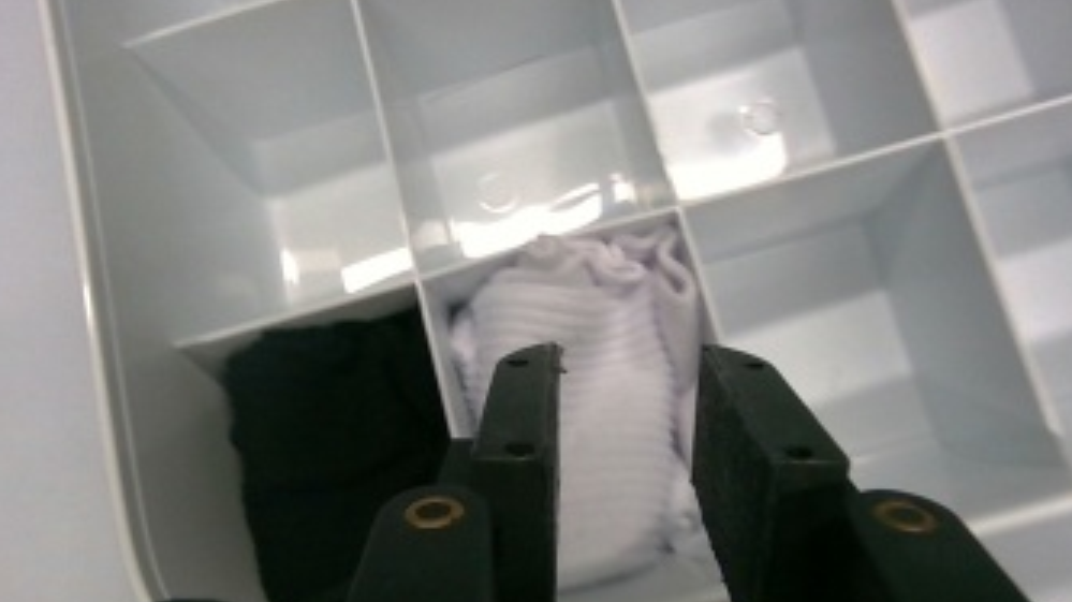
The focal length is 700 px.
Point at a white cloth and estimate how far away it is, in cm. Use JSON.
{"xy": [603, 297], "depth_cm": 16.4}
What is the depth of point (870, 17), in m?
0.17
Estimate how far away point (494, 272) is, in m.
0.17
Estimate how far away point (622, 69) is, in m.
0.18
